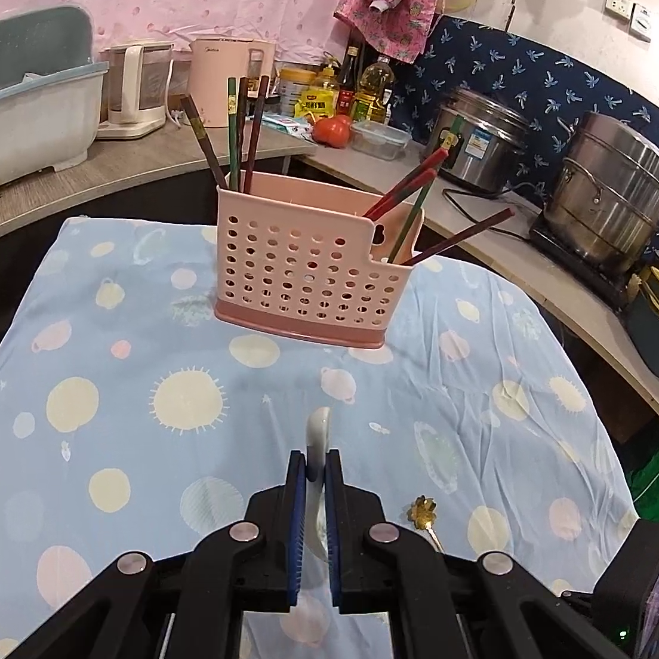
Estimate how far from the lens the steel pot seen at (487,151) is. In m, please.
0.720

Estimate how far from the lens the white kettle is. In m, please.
0.490

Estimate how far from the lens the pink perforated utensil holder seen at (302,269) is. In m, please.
0.322

